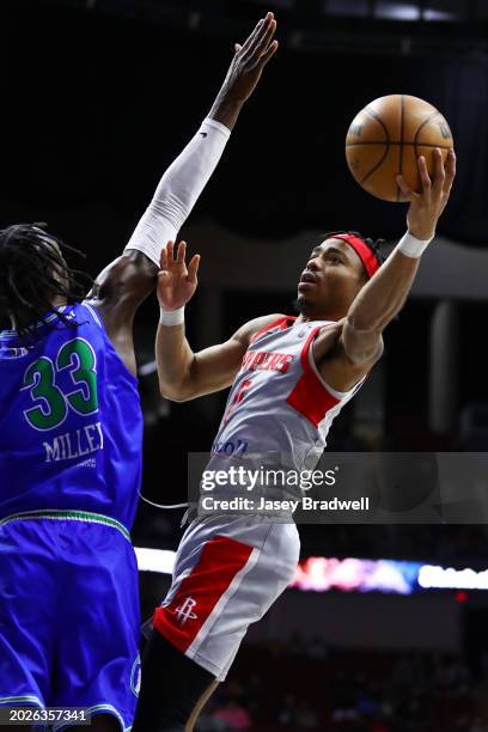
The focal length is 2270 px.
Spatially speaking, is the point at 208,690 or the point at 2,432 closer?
the point at 2,432

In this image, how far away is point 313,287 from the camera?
7516mm

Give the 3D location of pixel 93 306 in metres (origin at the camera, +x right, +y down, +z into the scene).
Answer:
(-0.38, -0.15, 5.72)

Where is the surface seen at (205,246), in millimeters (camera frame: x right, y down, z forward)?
(-498, -1524, 29047)

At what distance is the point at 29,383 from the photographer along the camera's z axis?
5.34 metres

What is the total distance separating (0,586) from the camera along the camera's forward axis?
16.7 ft

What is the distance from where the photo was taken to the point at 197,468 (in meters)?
14.3

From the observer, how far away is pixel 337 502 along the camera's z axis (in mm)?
15453

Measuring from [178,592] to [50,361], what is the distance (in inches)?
62.8

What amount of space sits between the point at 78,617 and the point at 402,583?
16415 millimetres

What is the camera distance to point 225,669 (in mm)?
6641

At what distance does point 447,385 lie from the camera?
109 ft

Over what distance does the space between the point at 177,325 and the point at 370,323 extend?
57.8 inches

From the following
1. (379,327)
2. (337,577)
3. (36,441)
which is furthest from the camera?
(337,577)

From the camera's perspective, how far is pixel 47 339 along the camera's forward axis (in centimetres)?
542

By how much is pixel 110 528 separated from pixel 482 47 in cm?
1950

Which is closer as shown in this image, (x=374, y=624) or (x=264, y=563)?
(x=264, y=563)

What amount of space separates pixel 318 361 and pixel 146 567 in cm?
1004

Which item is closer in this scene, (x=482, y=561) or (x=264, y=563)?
(x=264, y=563)

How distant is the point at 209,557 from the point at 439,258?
79.2ft

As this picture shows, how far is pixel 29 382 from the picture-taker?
5.35 m

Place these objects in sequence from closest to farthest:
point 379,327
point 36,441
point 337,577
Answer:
point 36,441
point 379,327
point 337,577

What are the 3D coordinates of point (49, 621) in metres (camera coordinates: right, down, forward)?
(-0.44, 0.57, 5.08)
